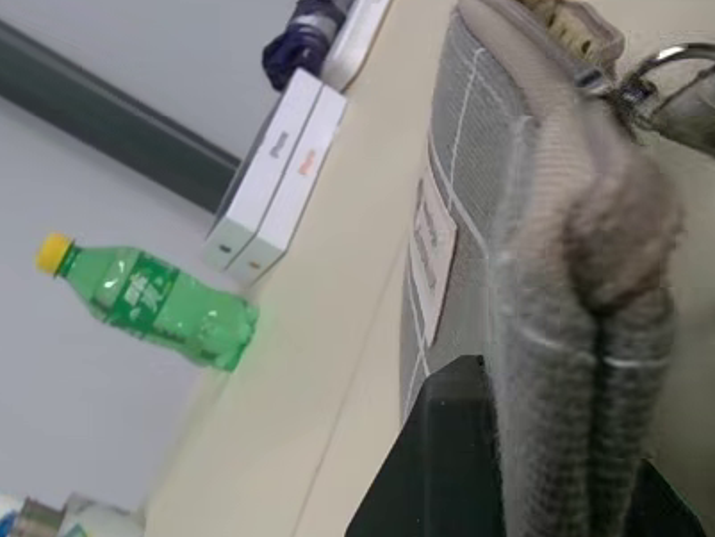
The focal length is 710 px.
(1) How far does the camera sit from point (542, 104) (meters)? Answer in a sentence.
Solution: Along the camera's viewing axis, point (542, 104) is 0.068 m out.
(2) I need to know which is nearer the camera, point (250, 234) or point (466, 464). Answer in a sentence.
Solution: Between point (250, 234) and point (466, 464), the lens is nearest to point (466, 464).
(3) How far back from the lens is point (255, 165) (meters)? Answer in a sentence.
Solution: In camera coordinates, point (255, 165) has a depth of 0.577 m.
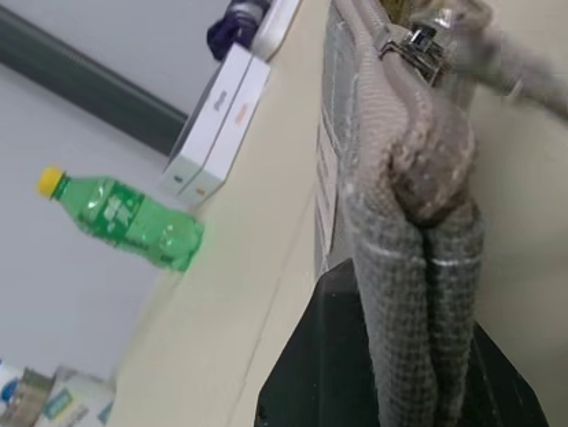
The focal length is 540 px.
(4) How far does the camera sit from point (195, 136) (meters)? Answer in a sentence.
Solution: Along the camera's viewing axis, point (195, 136) is 0.564 m out.
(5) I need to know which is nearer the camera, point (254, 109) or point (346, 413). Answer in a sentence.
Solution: Between point (254, 109) and point (346, 413), the lens is nearest to point (346, 413).
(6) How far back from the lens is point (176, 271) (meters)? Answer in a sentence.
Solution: In camera coordinates, point (176, 271) has a depth of 0.530 m.
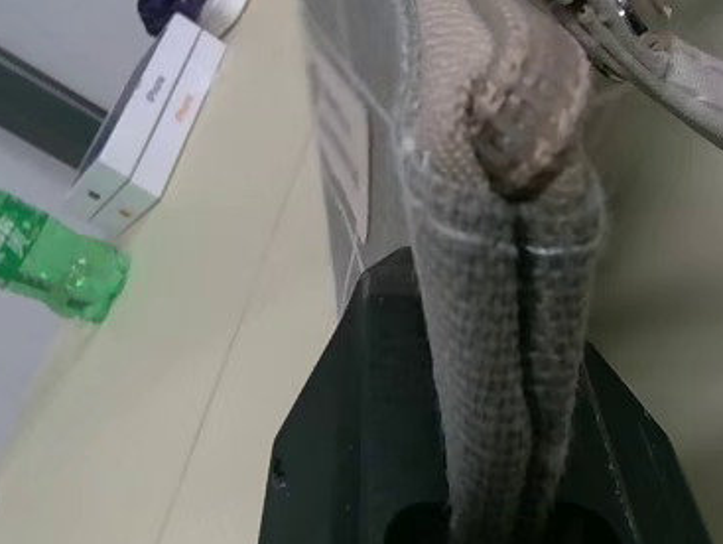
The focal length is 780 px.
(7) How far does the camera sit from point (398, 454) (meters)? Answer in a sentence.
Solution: Along the camera's viewing axis, point (398, 454) is 0.064 m out.
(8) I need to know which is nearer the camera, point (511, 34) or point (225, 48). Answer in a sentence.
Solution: Between point (511, 34) and point (225, 48), the lens is nearest to point (511, 34).
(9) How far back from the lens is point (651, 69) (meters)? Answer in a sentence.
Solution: In camera coordinates, point (651, 69) has a depth of 0.073 m.
